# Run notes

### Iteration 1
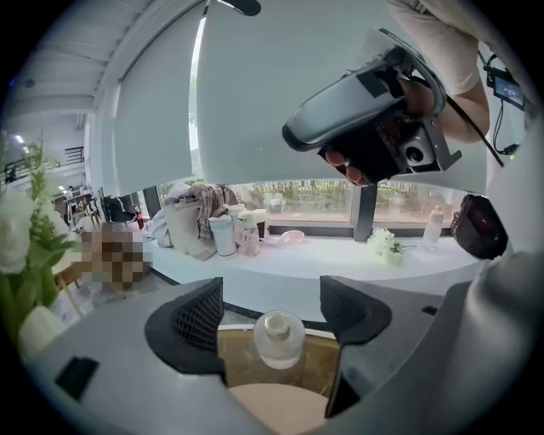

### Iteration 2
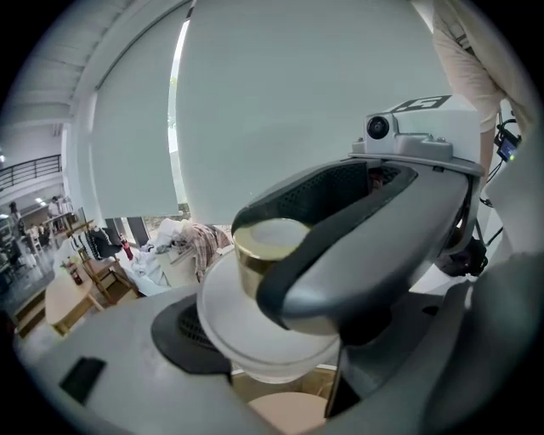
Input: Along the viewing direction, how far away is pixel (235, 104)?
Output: ~17.2 inches
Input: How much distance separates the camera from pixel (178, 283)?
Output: ~18.5 inches
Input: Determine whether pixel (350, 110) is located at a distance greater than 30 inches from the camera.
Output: no
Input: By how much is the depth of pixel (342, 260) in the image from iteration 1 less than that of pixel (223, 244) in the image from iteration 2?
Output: 6.1 inches
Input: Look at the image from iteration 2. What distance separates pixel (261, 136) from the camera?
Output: ~18.4 inches
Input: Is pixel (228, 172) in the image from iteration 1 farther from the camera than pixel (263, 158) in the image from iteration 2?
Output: yes
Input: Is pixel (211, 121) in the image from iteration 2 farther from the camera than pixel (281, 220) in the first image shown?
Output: no
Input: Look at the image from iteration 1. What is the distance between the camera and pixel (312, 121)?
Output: ~3.4 inches
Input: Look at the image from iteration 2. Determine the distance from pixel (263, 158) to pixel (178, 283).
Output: ~26.4 inches
